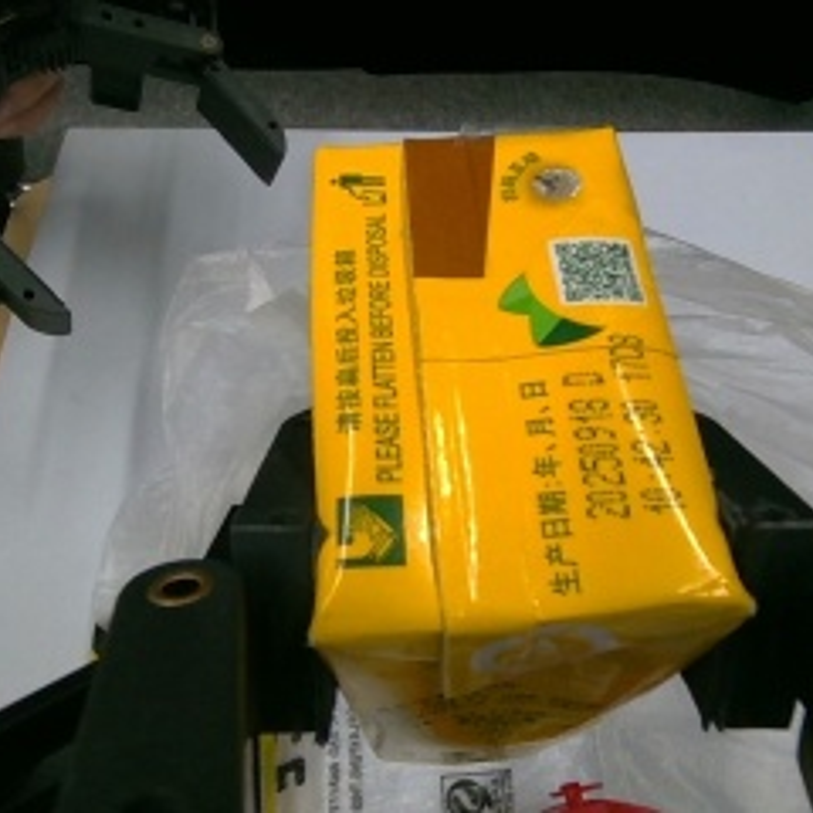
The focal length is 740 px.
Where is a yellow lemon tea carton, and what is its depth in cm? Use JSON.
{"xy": [526, 584], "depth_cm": 6.7}
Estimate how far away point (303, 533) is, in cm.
6.9
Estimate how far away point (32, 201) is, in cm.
34.1
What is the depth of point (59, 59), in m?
0.242
